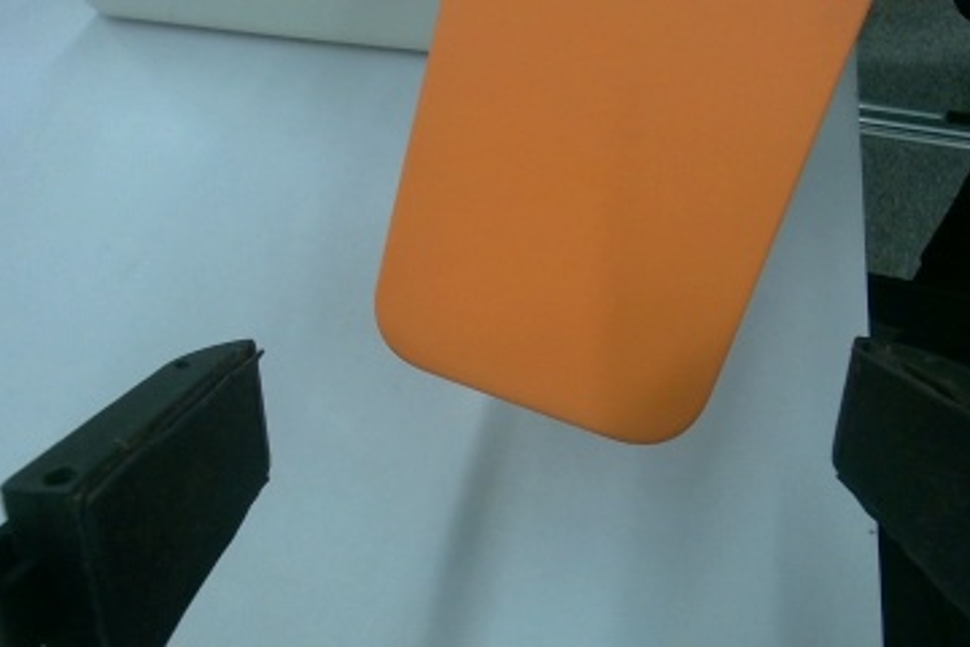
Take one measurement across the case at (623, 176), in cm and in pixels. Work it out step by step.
True size: about 7.4 cm
Edges: (420, 102), (776, 233)
Apparent size = sqrt((776 - 420)^2 + (233 - 102)^2) = 379 px
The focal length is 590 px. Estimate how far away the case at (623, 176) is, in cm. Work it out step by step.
Distance from the camera = focal length * true size / apparent size = 590 * 7.4 / 379 = 11.5 cm
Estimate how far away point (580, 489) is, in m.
0.186
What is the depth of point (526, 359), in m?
0.125
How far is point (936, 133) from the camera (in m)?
1.029
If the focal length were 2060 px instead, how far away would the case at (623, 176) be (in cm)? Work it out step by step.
Distance from the camera = focal length * true size / apparent size = 2060 * 7.4 / 379 = 40.2 cm
